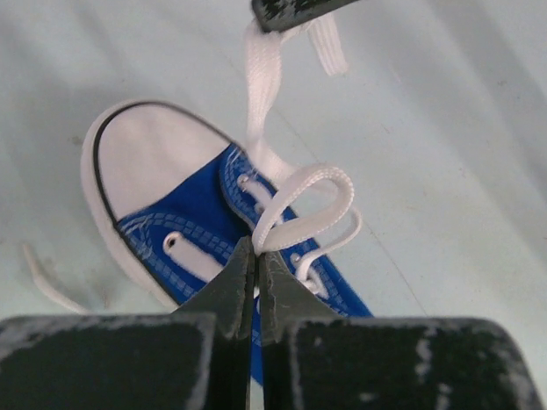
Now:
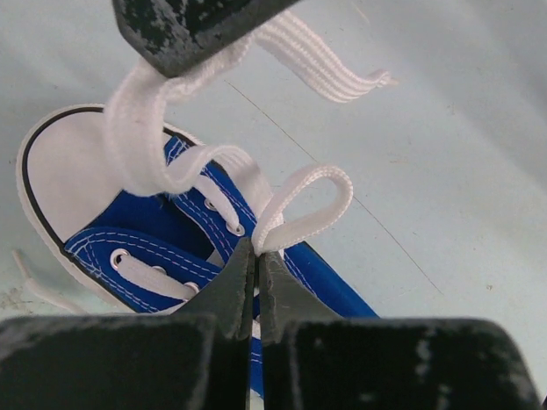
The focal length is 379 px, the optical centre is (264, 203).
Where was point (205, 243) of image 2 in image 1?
hidden
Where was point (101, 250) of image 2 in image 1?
[156, 232]
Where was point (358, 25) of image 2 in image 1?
[392, 84]
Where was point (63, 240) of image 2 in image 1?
[118, 217]
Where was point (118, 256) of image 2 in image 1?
[172, 240]
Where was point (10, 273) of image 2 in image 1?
[48, 243]
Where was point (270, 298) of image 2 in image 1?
on the gripper
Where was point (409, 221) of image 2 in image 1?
[418, 264]
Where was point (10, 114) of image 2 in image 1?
[77, 96]
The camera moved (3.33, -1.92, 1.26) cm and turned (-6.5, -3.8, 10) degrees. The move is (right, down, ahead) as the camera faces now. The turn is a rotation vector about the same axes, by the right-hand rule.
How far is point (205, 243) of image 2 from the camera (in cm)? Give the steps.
Same point in image 1: hidden, so can't triangulate
Estimated depth ≈ 16.5 cm
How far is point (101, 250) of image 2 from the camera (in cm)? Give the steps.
Same point in image 1: (156, 232)
Lens distortion: small
With the camera's turn undone = (156, 232) rotated by (6.5, 3.8, -10) degrees = (186, 205)
Shift in x = 186 - 101 = 85 px
Pixels from centre = 186 - 264 = -78 px
Depth = (focal length × move right - pixels from centre × move ahead) / shift = (379 × 3.33 - (-78) × 1.26) / 85 = (1262.07 - (-98.28)) / 85 = 1360.35 / 85 = 16.0 cm
